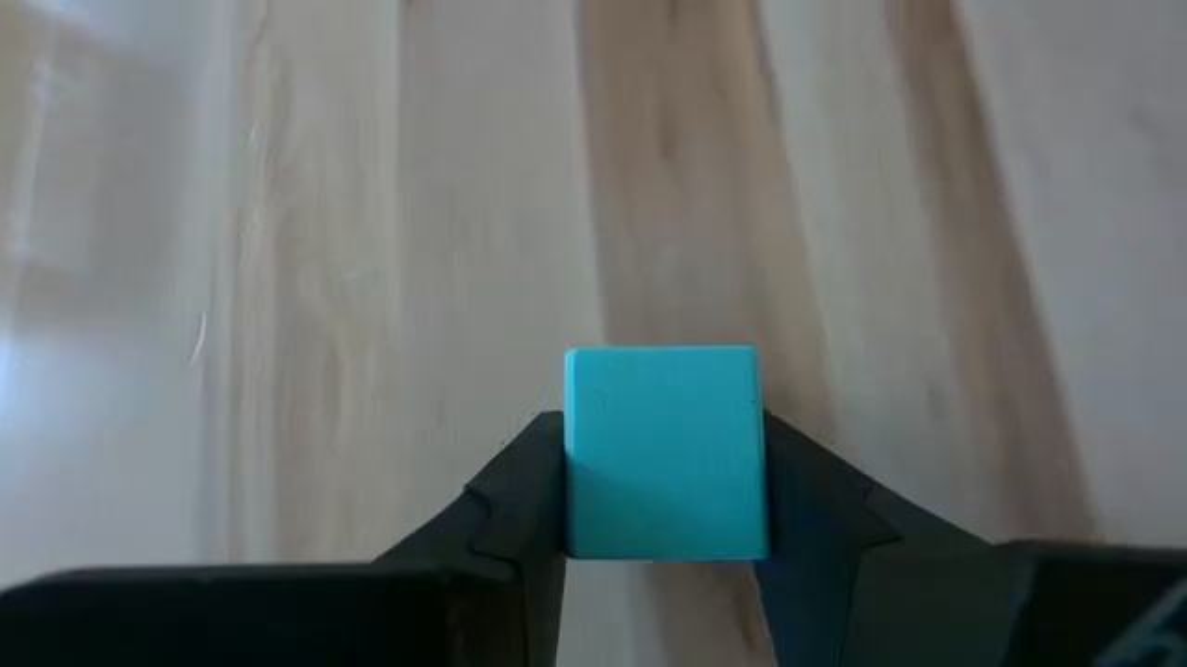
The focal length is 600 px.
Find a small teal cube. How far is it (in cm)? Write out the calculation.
Location: (664, 447)
Edges: (663, 349), (667, 560)
Apparent size = √((667 − 663)² + (560 − 349)²) = 211 px
Physical size ≈ 3.0 cm
Distance from the camera = focal length × physical size / apparent size = 600 × 3.0 / 211 = 8.5 cm
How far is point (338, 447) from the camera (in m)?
0.126
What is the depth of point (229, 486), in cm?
12.6
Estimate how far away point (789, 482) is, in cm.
7.9
